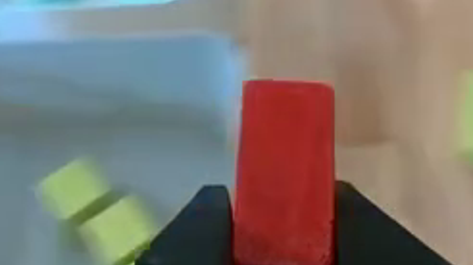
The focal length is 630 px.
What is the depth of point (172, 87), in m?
0.373
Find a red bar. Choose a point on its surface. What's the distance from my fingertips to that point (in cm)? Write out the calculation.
Where the fingertips would meet: pixel (273, 218), depth ≈ 11.0 cm
Red bar: pixel (283, 175), depth ≈ 9.0 cm
Ahead = object depth − fingertip depth = 9.0 − 11.0 = -2.0 cm
Right of the fingertips ≈ 0.0 cm
Down from the fingertips ≈ -0.9 cm
Total distance = √(ahead² + right² + down²) = √((-2.0)² + 0.0² + (-0.9)²) = 2.2 cm
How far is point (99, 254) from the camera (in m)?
0.354
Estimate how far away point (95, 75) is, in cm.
37.0
